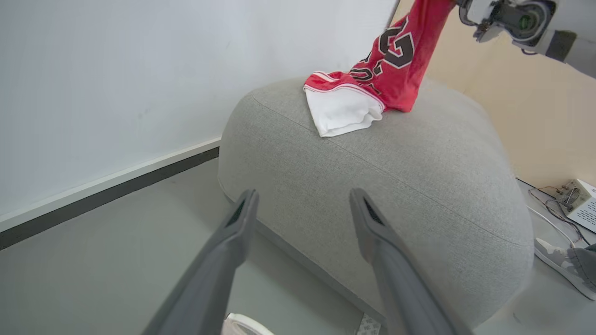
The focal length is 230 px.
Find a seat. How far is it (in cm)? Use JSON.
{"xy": [396, 176], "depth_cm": 32.1}
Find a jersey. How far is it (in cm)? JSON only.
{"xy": [396, 70], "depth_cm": 38.0}
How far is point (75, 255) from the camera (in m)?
0.41
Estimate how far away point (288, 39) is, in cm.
74.2
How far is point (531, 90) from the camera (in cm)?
108.3
